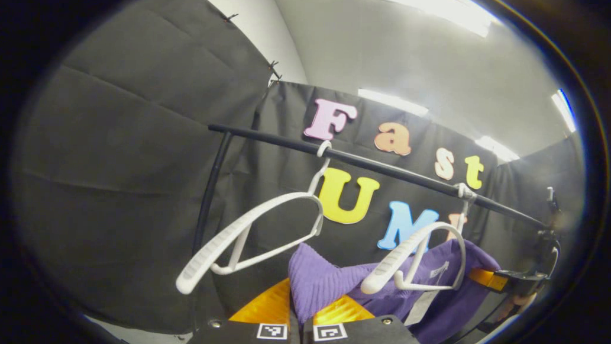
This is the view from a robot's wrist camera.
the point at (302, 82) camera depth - 2.722 m
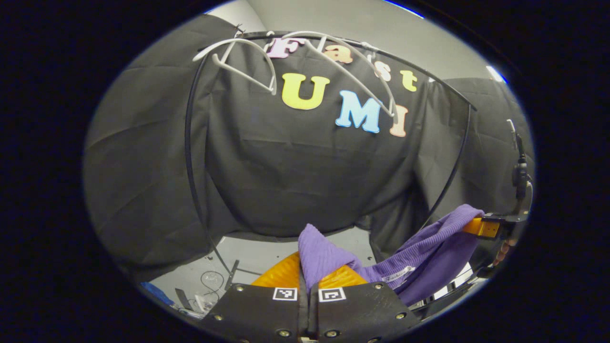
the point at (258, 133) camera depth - 0.931 m
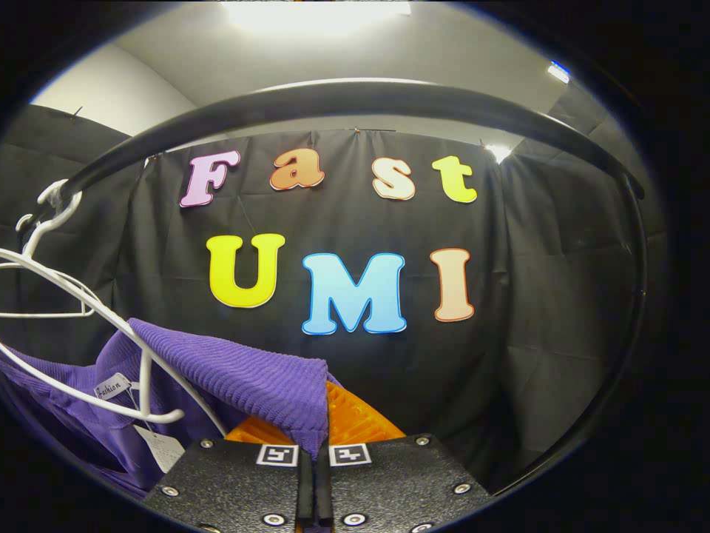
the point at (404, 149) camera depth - 1.010 m
